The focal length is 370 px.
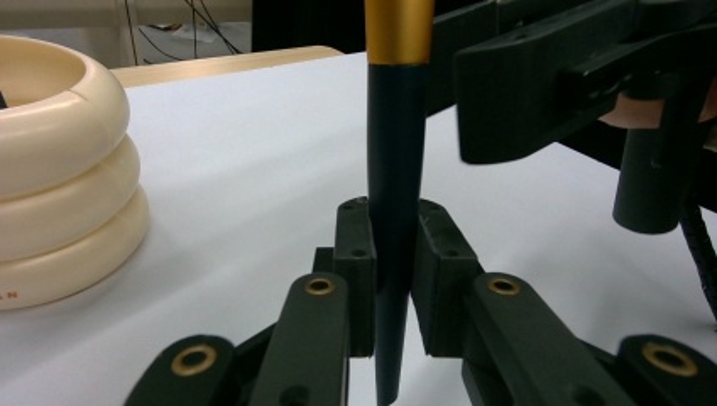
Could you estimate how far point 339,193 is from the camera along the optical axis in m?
0.30

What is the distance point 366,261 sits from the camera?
7.0 centimetres

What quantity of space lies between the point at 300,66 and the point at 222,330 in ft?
1.28

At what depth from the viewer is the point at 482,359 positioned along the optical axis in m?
0.07

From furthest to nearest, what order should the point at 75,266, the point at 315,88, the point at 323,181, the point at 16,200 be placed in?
the point at 315,88 > the point at 323,181 > the point at 75,266 > the point at 16,200

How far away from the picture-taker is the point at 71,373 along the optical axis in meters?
0.16

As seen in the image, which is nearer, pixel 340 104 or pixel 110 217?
pixel 110 217

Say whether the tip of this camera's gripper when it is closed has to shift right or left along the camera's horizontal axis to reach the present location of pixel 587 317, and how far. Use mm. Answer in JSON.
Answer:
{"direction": "right", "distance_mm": 147}

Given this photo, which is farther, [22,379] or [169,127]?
[169,127]

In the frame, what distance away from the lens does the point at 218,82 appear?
0.41 metres

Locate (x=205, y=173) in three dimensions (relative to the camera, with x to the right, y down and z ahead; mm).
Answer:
(-118, -23, 282)

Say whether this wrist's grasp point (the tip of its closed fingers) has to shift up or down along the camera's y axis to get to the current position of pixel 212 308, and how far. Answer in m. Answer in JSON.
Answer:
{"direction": "down", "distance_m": 0.049}

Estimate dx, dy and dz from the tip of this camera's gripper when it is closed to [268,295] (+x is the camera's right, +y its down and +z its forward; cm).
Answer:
(-6.1, 4.5, 9.7)

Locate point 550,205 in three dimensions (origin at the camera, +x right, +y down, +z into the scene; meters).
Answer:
(0.182, 0.002, 0.347)

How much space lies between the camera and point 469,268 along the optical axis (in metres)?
0.07

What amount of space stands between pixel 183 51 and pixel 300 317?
2.33 metres

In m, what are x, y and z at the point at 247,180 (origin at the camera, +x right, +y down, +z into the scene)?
(-0.087, -0.018, 0.287)

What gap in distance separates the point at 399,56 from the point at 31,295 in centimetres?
19.6

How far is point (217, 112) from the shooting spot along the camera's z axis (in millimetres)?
356

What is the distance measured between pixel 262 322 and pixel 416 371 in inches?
3.39

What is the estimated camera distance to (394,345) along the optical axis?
9.7 centimetres

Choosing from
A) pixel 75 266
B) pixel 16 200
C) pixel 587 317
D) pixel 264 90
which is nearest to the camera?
pixel 16 200

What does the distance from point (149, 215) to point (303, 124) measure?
180mm

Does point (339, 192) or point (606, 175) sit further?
point (606, 175)

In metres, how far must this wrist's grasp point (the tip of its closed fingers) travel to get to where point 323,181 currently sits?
0.20

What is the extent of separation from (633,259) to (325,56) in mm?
501

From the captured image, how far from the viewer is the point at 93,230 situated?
175mm
